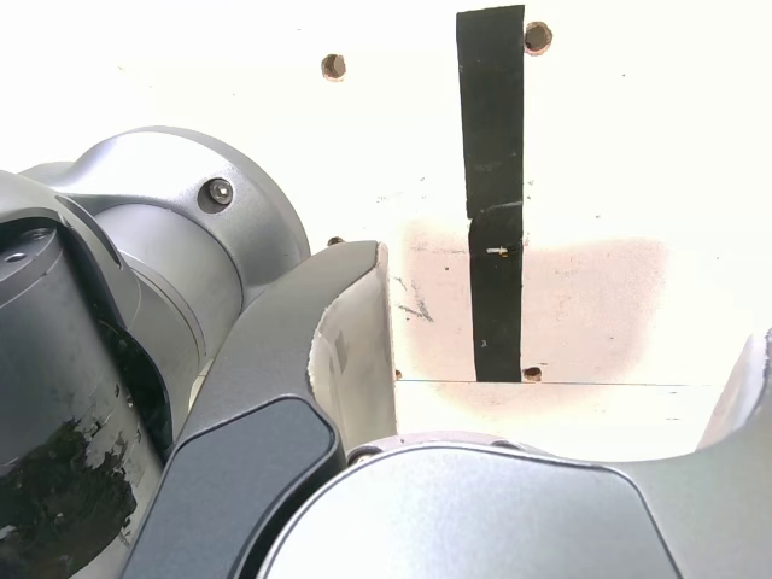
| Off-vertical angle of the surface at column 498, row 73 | 89 degrees |
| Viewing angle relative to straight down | 34 degrees |
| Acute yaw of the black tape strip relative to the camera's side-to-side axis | 82 degrees |
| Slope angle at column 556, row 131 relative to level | 0 degrees |
